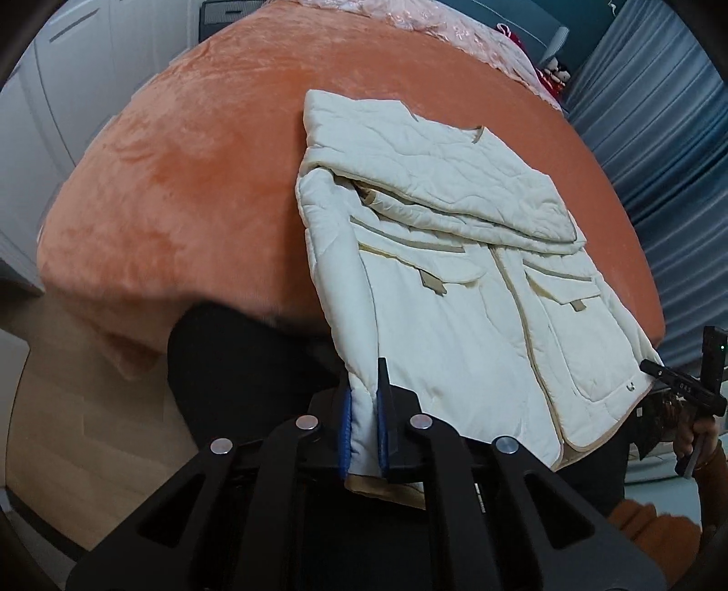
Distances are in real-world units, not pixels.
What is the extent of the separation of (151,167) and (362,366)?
0.346 m

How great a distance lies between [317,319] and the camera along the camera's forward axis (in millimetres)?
253

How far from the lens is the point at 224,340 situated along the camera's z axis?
20.7 centimetres

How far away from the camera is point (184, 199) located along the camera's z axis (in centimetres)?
24.3

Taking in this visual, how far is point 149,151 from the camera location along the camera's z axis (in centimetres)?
25.2

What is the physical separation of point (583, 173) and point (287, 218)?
3.379 feet

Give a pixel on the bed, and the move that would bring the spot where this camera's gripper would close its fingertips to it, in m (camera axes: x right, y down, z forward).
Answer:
(190, 151), offset (-0.219, -0.217, 0.140)

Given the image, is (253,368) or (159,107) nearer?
(253,368)

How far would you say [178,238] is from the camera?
0.743ft

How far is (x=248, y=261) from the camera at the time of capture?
24.3cm

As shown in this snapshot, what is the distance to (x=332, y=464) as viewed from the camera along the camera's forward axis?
0.219 feet

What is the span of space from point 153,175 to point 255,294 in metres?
0.210

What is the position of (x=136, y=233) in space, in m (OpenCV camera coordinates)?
(-0.233, -0.063, 0.212)

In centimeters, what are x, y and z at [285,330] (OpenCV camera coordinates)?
(-7.2, 3.3, 25.1)

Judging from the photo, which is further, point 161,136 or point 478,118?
point 478,118

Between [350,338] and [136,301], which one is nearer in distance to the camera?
[350,338]

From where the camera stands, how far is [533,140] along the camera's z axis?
24.42 inches

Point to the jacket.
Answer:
[445,291]

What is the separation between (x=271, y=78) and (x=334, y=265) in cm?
48.2
